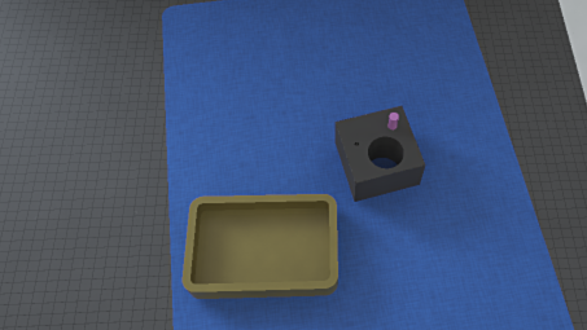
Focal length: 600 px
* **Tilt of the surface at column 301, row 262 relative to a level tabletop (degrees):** 0 deg
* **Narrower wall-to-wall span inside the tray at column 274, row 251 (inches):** 4 in
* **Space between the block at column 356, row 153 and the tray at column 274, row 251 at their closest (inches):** 1 in
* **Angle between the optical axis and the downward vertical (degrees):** 27 deg
